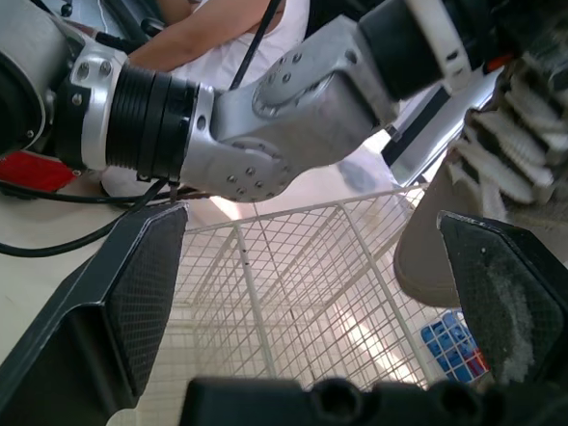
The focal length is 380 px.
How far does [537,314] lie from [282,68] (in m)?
0.16

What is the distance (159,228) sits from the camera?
0.267 ft

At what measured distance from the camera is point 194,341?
0.34 meters

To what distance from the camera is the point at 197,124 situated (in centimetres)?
20.0

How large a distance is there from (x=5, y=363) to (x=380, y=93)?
17.3 cm

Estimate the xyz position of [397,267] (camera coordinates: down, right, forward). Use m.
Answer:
(0.030, 0.064, 0.213)

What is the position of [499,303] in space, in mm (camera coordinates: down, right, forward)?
(18, 43, 75)

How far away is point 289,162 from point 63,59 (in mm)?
124

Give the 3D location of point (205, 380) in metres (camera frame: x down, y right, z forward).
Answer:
(0.022, -0.010, 0.049)

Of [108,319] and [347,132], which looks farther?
[347,132]

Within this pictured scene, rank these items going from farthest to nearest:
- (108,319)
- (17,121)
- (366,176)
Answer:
(366,176) > (17,121) > (108,319)

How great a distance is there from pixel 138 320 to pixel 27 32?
0.547ft

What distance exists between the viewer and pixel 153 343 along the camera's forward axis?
0.08 meters

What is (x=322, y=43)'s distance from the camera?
17.7 centimetres

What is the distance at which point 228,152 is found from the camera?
20.4 centimetres

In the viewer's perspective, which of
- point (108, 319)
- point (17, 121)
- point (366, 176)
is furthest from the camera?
point (366, 176)

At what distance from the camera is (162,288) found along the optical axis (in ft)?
0.27

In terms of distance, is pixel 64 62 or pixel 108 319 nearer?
pixel 108 319

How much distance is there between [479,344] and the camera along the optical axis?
83 millimetres

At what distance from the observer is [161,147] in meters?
0.20

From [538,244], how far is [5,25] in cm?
21.1

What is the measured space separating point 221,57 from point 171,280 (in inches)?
32.12

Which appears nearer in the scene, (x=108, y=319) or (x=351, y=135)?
(x=108, y=319)
